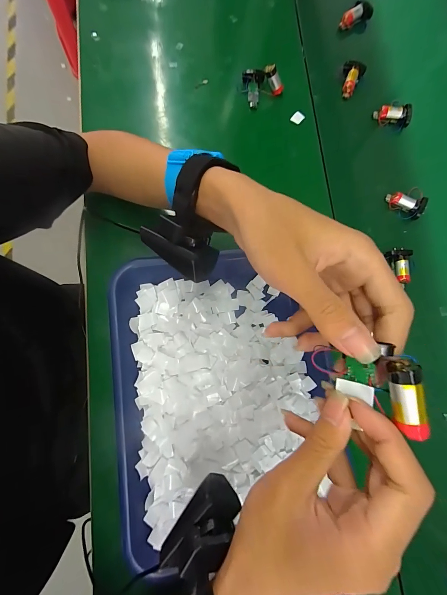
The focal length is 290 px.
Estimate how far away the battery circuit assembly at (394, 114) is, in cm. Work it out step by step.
Edge pixels: (372, 116), (411, 116)
Actual span ~ 6.0 cm
Span in the image = 411 - 372 = 39 px
Distance = focal length * actual span / span in the image = 290 * 6.0 / 39 = 44.6 cm
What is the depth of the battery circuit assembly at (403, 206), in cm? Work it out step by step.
Edge pixels: (384, 199), (426, 207)
Actual span ~ 6.0 cm
Span in the image = sqrt((426 - 384)**2 + (207 - 199)**2) = 43 px
Distance = focal length * actual span / span in the image = 290 * 6.0 / 43 = 40.5 cm
